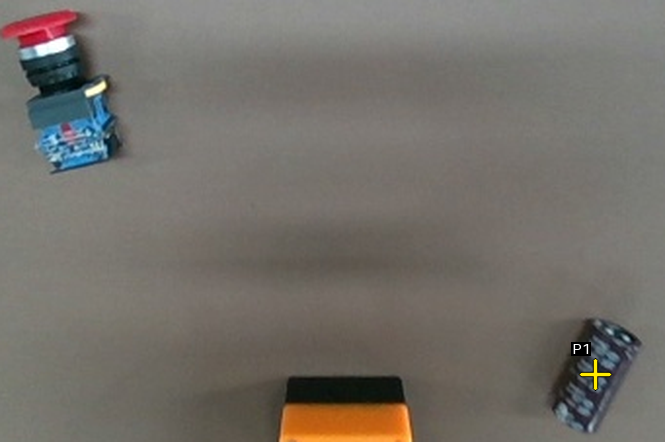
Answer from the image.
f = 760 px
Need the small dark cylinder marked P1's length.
It measures roughly 2.6 inches.

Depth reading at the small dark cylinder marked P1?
It's roughly 17.2 inches from the lens.

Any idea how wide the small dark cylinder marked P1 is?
About 1.3 inches.

